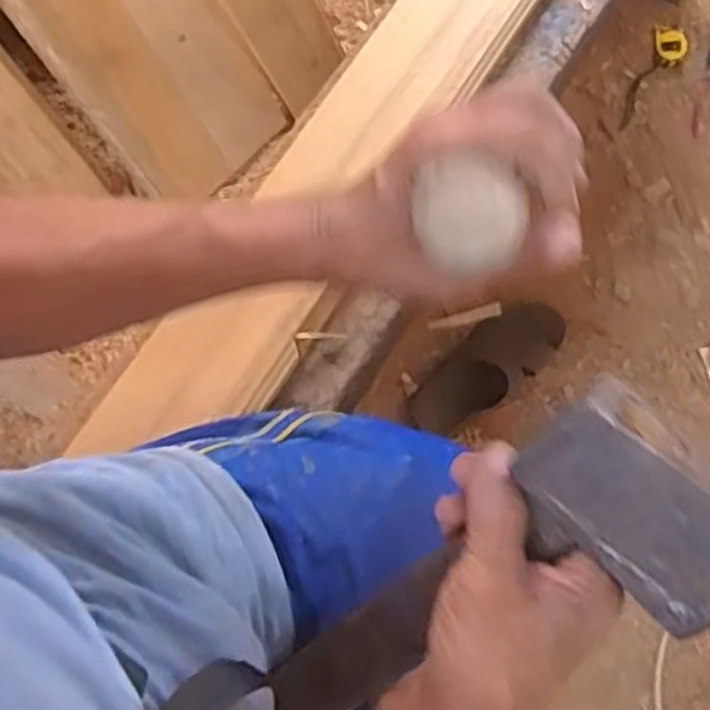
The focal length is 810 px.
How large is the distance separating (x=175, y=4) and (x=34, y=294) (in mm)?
608

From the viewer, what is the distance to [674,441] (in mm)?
341

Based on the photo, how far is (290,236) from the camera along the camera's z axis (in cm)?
38.9

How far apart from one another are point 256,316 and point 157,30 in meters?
0.431

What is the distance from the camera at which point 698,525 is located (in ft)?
1.124

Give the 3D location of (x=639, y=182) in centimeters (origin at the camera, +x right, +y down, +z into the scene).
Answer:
(48.4, -29.4, 131.9)

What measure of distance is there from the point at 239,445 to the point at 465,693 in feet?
0.911

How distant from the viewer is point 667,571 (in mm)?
361

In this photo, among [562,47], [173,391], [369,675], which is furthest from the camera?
[562,47]

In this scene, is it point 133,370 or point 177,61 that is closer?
point 133,370

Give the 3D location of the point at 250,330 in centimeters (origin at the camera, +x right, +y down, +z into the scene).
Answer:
(-8.1, -2.2, 64.7)

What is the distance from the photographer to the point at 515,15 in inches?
27.17

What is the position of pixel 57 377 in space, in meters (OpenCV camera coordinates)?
(-0.326, 0.019, 0.931)

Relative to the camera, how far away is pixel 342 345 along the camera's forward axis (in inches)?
26.66

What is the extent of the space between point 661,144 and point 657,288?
0.254 metres

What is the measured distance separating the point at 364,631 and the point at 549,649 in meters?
0.142

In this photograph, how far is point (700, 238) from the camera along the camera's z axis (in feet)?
4.235

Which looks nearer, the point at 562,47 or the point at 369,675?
the point at 369,675

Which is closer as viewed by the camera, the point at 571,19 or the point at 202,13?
the point at 571,19

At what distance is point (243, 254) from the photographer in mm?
392

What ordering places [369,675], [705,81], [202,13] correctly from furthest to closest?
[705,81] → [202,13] → [369,675]

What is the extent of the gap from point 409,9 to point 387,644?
51.3 centimetres

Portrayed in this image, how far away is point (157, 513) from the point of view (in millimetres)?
517
